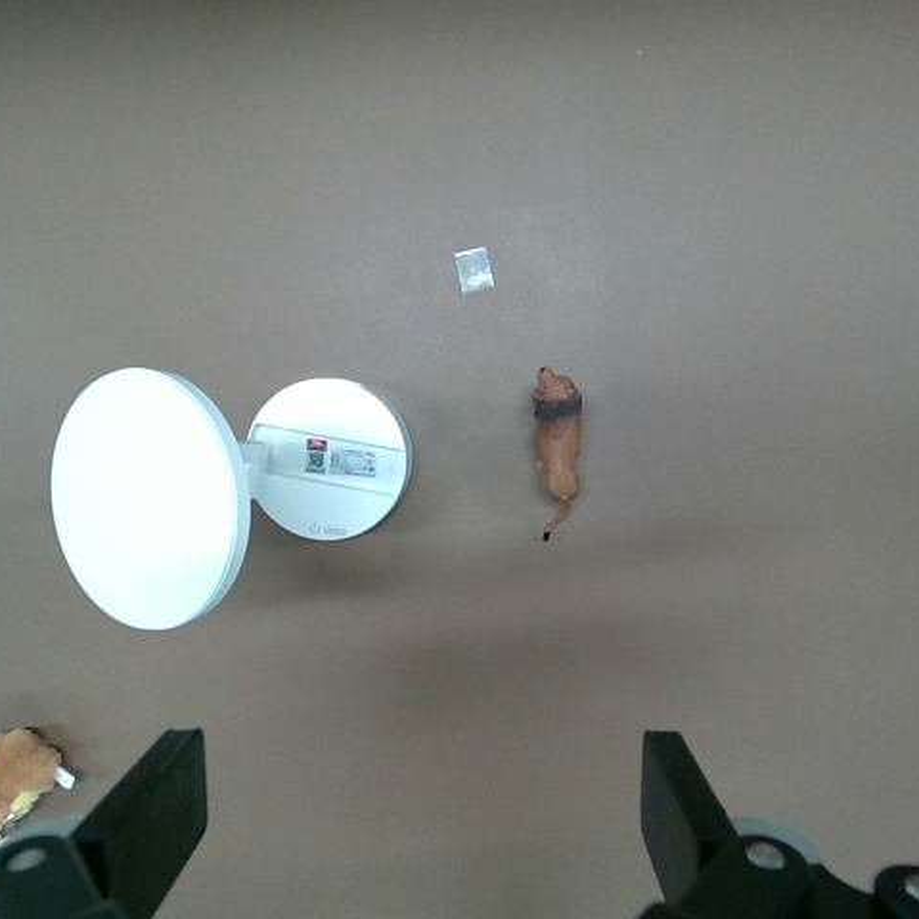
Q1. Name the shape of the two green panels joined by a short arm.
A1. They're round, but white rather than green.

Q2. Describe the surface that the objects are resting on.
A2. A plain, matte grey-brown surface

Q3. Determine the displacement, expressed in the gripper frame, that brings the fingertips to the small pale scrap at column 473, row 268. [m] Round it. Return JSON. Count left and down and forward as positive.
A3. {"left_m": -0.01, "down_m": -0.18, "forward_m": 0.41}

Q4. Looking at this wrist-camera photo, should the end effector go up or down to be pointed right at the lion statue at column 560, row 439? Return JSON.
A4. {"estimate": "up"}

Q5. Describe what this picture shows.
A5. Two black gripper fingers reach over a plain surface holding a white device made of two joined discs, a small brown animal figurine, a small shiny square and part of a fuzzy brown item at the left edge.

